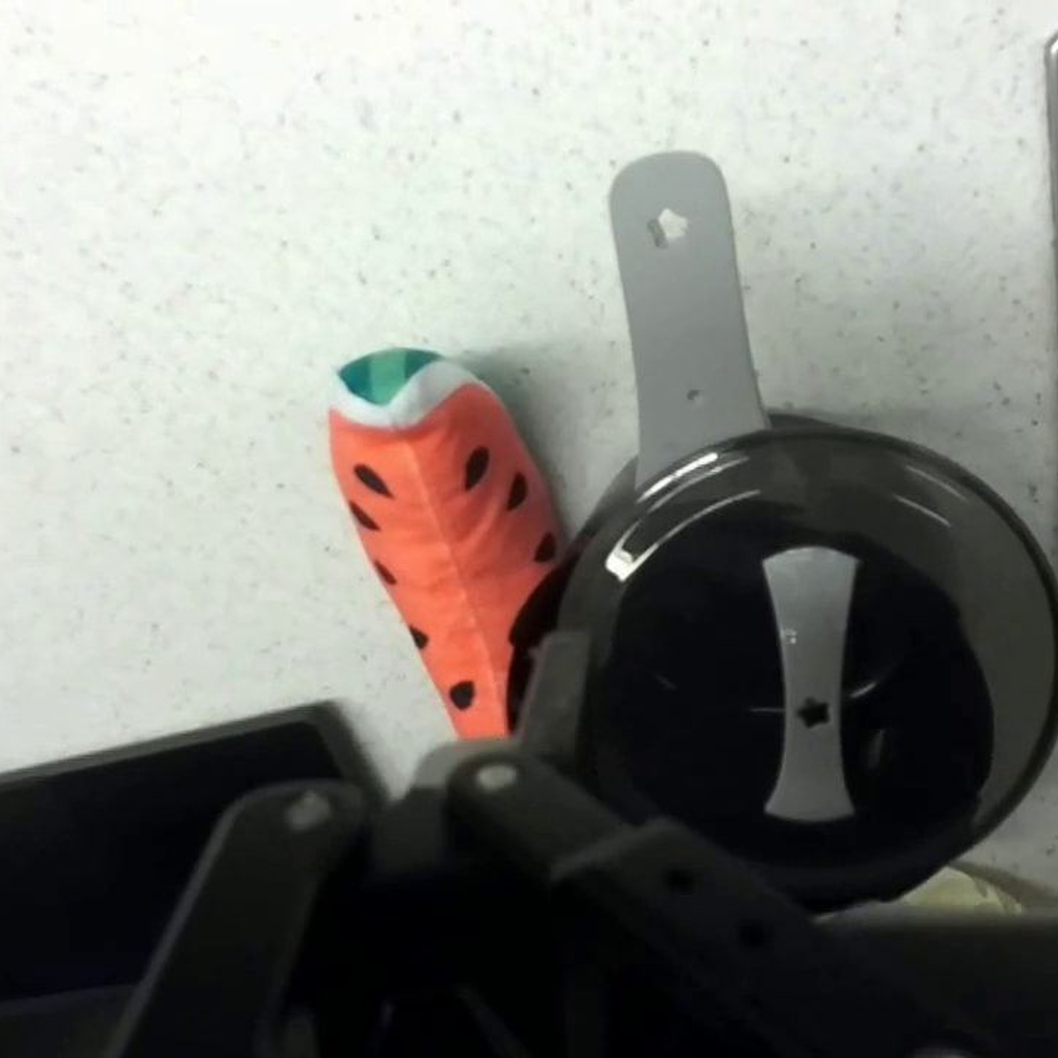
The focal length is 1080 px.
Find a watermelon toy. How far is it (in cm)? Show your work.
Position in the image: (450, 544)
Edges: (377, 575), (548, 486)
Apparent span = sqrt((548 - 377)^2 + (575 - 486)^2) = 193 px
Actual span ≈ 4.9 cm
Distance from the camera = focal length * actual span / apparent span = 1080 * 4.9 / 193 = 27.4 cm
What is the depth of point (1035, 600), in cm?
22.4
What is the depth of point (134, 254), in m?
0.299
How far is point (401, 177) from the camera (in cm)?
27.8
